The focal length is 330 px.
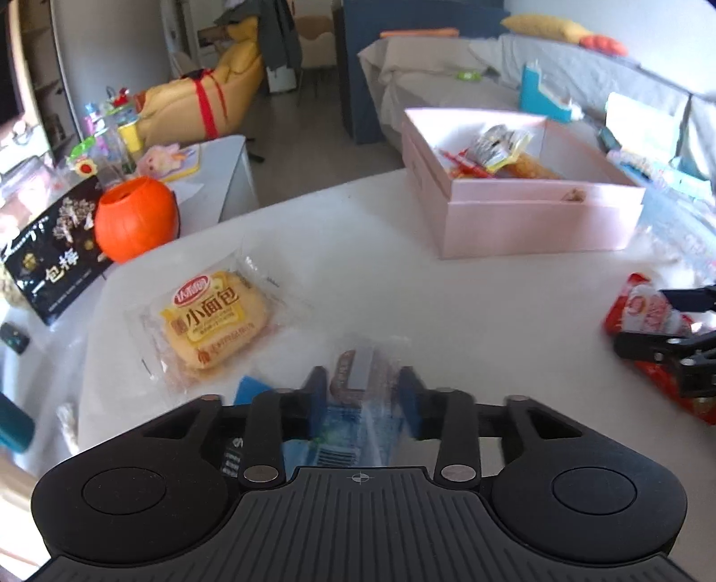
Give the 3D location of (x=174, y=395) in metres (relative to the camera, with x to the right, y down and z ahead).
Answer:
(-0.116, 0.063, 0.182)

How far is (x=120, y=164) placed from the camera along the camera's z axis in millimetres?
484

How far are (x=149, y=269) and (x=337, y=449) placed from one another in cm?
25.5

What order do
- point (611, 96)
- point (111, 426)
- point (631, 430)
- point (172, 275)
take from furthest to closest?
point (611, 96), point (172, 275), point (111, 426), point (631, 430)

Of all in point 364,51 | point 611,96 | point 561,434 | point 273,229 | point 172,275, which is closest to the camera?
point 561,434

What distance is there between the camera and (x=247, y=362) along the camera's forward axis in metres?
0.198

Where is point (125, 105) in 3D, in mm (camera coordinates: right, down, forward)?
(-2369, -1920, 2357)

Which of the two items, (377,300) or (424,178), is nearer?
(377,300)

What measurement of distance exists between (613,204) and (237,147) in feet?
3.007

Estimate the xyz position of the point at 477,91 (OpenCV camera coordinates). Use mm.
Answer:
(436, -750, 1016)

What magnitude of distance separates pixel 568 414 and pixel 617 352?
2.35 inches

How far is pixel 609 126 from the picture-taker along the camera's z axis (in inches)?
27.40

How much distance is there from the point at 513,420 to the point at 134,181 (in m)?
0.603

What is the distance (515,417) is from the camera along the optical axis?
8.0 centimetres

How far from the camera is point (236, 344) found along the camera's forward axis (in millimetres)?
188

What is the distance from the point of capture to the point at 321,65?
2364 millimetres

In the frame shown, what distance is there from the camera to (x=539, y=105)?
2.555ft

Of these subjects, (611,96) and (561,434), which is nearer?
(561,434)

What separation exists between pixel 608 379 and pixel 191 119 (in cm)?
176.4

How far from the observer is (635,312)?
0.160m

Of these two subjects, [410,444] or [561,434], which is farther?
[410,444]

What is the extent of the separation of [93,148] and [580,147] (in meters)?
0.727

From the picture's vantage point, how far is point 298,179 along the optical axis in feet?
5.174
